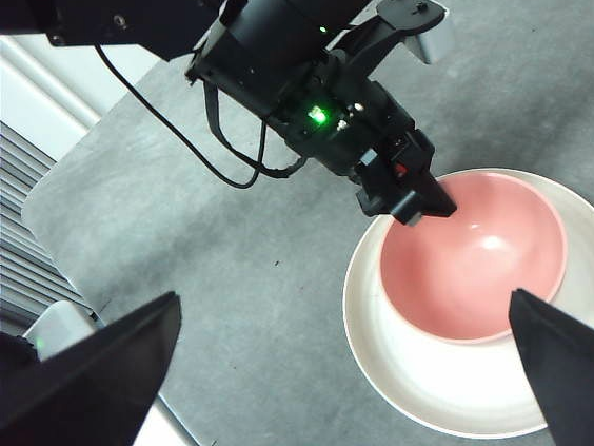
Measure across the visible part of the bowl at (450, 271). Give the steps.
True size ≈ 12.1 cm
Opposite edges: (406, 321), (542, 195)
Size in pixels = √((542 − 406)² + (321 − 195)²) = 185 px
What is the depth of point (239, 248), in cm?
48.9
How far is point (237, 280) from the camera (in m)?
0.47
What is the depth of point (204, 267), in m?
0.49
